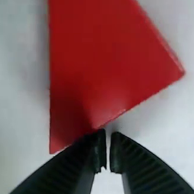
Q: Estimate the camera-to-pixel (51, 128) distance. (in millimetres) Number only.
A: 121
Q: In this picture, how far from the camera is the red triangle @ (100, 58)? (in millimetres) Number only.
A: 101
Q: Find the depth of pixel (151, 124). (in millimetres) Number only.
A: 117
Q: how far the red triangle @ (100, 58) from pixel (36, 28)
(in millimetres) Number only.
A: 27
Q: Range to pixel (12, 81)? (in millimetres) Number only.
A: 114
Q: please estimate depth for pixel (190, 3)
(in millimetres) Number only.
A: 93
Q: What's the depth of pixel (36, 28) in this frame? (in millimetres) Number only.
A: 102
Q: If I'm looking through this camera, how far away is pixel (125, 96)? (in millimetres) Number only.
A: 107
